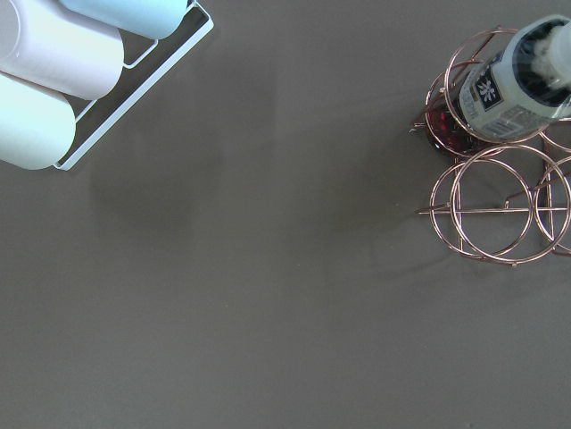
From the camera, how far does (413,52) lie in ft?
1.401

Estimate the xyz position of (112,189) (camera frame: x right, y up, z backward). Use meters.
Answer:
(-0.187, 0.029, -0.448)

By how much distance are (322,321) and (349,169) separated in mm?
158

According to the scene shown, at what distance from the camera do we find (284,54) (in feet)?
1.436

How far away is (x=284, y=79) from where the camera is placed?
17.19 inches

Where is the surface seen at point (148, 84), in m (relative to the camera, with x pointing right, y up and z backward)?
(-0.147, 0.142, -0.444)

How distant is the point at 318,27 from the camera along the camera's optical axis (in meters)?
0.436

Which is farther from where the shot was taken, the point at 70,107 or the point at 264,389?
the point at 264,389

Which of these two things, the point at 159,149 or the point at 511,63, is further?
the point at 159,149

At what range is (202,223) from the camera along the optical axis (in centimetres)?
43.9

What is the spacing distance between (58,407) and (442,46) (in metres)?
0.555

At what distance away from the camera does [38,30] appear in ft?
0.976

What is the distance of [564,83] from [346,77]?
0.234m

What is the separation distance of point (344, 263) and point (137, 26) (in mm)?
287

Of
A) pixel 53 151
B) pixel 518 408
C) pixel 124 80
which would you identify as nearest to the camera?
pixel 53 151

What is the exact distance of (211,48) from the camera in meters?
0.444

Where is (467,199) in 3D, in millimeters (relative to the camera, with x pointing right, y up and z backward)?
(183, 17, -418)

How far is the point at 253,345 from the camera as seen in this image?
1.409 feet

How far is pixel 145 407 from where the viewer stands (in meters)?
0.436

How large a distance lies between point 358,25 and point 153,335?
0.389 m

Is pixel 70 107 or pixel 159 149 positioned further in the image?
pixel 159 149

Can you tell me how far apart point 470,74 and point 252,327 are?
0.305m

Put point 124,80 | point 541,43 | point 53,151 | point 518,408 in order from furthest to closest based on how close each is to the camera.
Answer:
point 124,80 > point 518,408 > point 53,151 > point 541,43
